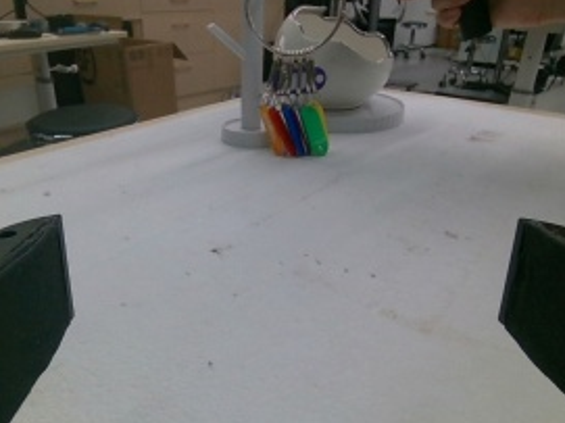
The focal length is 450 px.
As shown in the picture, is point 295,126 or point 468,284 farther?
point 295,126

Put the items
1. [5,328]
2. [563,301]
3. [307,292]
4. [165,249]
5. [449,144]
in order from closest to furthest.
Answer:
[5,328] < [563,301] < [307,292] < [165,249] < [449,144]

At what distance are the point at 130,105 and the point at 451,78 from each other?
314.6 centimetres

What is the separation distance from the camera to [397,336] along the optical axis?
20.5 cm

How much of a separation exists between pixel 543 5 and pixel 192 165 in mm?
316

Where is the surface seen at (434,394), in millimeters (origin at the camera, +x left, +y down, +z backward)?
(-57, 69, -177)

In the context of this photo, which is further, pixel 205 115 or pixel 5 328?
pixel 205 115

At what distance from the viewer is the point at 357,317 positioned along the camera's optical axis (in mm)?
215

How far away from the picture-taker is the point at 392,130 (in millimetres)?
503

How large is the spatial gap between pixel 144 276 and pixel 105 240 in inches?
1.99

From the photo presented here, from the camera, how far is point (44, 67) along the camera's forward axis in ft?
5.908

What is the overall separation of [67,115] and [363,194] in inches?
47.36

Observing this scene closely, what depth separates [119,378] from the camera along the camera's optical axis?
0.172 m

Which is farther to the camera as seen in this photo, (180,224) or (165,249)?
(180,224)

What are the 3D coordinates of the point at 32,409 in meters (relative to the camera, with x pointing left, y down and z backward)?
(0.091, 0.072, -0.156)

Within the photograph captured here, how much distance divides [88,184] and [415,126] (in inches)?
14.07

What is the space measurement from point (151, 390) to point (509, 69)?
4493mm

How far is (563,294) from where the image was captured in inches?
3.29

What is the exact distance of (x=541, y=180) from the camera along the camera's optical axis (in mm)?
385

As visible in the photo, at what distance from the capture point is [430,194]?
351 millimetres

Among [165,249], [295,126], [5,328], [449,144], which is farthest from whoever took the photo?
[449,144]

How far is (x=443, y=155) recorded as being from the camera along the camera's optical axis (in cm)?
43.6

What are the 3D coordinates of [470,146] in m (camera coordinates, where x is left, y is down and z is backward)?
(-0.182, -0.063, -0.460)
